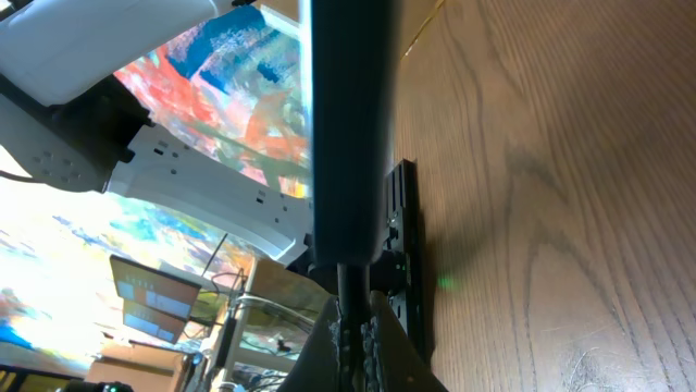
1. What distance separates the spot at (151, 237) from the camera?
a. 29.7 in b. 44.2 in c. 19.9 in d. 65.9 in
d. 65.9 in
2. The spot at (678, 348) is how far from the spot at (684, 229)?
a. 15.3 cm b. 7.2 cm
b. 7.2 cm
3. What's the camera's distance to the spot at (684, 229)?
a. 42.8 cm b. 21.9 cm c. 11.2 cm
b. 21.9 cm
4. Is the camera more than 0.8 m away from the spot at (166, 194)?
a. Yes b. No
b. No
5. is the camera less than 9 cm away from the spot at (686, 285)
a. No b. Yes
a. No
